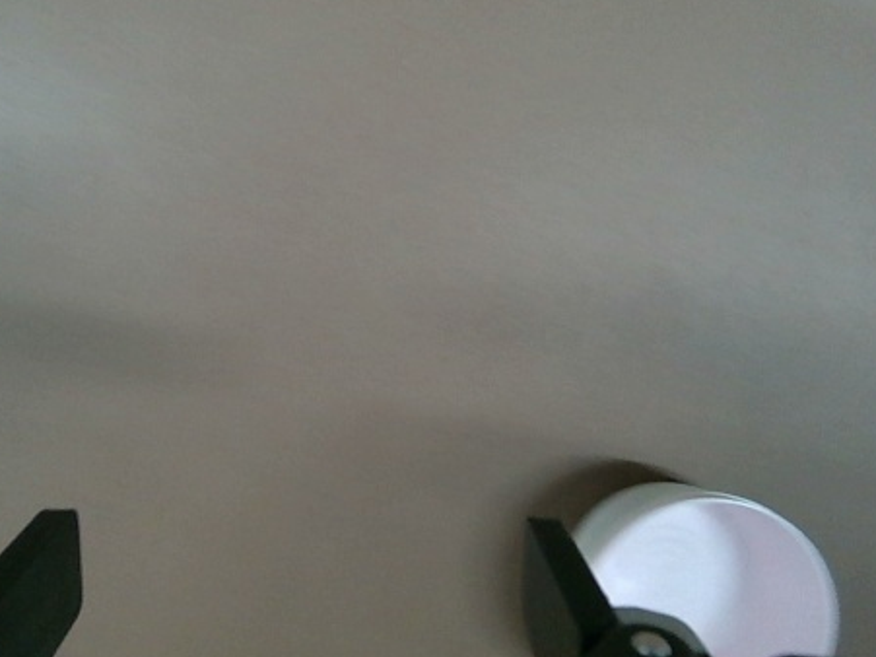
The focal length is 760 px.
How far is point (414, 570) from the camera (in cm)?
37.1
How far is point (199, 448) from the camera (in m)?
0.365
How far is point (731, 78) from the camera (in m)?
0.362
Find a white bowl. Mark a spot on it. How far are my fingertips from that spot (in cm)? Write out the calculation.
Where the fingertips would meet: at (302, 559), depth ~ 16.4 cm
White bowl: at (605, 514), depth ~ 35.8 cm
Forward = object depth - fingertip depth = 35.8 - 16.4 = 19.4 cm
Right of the fingertips ~ 13.2 cm
Down from the fingertips ~ 5.2 cm
Total distance = sqrt(forward**2 + right**2 + down**2) = sqrt(19.4**2 + 13.2**2 + 5.2**2) = 24.0 cm
